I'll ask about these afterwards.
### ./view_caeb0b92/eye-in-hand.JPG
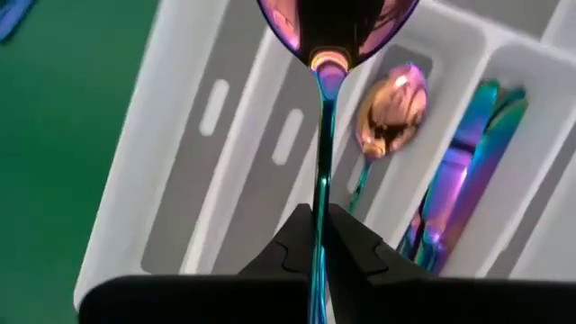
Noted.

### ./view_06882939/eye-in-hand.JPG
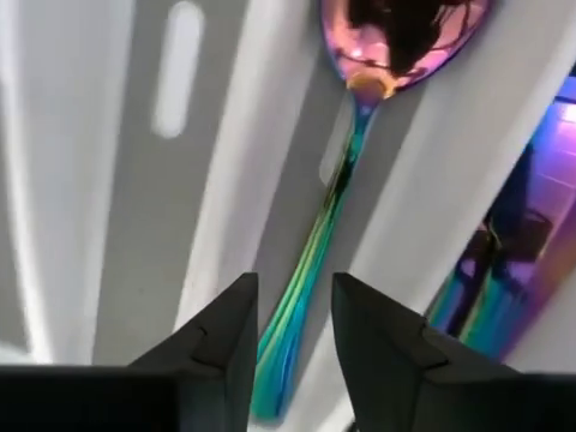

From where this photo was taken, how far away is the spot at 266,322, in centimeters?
approx. 14.1 cm

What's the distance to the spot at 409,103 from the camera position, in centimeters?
approx. 11.4 cm

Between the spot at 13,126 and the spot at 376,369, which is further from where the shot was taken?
the spot at 13,126

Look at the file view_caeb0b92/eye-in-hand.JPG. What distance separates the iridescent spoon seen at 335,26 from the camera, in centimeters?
approx. 8.2 cm

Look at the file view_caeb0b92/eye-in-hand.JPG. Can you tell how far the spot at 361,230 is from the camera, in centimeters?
approx. 8.1 cm

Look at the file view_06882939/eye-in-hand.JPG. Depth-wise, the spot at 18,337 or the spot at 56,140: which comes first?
the spot at 56,140

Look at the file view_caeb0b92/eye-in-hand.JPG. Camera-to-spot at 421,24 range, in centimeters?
approx. 16.2 cm

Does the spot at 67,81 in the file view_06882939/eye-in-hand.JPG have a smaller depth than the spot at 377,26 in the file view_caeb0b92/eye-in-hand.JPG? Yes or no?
no

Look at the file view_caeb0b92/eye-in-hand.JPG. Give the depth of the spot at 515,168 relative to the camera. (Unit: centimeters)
approx. 17.9 cm

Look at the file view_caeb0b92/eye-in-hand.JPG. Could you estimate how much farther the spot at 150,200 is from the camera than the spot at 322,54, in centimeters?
approx. 13.1 cm

